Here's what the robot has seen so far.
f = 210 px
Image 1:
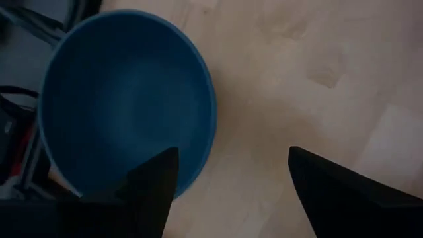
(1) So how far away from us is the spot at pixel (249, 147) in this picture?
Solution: 0.22 m
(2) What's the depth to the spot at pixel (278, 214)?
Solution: 0.21 m
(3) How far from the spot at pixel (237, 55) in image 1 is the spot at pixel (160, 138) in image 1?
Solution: 0.12 m
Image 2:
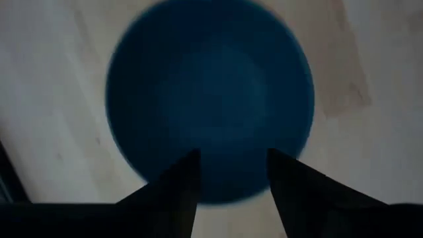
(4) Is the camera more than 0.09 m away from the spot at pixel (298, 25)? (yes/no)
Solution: yes
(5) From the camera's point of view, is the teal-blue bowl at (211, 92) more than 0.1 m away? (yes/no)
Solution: yes
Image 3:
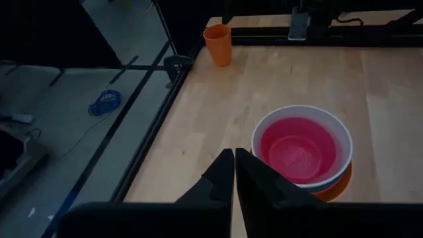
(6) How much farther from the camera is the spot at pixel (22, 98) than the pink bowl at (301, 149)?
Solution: 1.90 m
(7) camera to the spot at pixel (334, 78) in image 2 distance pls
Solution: 0.21 m
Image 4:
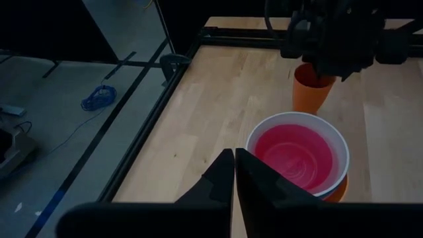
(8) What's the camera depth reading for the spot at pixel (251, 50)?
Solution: 0.69 m
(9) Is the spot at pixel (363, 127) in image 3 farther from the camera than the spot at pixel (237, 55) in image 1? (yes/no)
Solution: yes
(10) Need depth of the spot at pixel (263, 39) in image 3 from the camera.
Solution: 0.69 m
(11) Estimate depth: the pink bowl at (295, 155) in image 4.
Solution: 0.40 m
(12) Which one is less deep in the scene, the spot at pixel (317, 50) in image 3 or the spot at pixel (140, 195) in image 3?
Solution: the spot at pixel (140, 195) in image 3
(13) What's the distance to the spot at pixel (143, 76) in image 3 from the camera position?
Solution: 2.15 m
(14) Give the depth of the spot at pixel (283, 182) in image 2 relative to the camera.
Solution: 0.08 m
